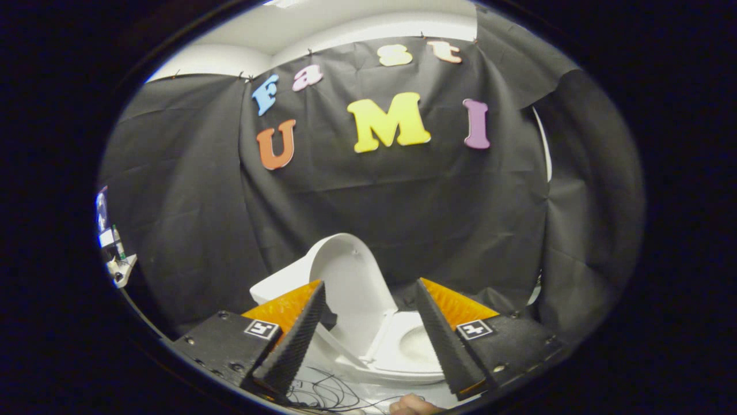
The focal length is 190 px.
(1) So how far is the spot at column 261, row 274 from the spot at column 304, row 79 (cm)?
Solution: 160.8 cm.
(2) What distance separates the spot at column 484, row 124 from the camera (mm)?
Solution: 727 mm.
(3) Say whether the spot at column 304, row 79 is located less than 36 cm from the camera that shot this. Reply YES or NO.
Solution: NO.
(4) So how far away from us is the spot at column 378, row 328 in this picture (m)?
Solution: 0.514 m.
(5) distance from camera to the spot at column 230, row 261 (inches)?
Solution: 36.7 in.
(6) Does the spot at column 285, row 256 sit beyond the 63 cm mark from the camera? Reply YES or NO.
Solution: YES.
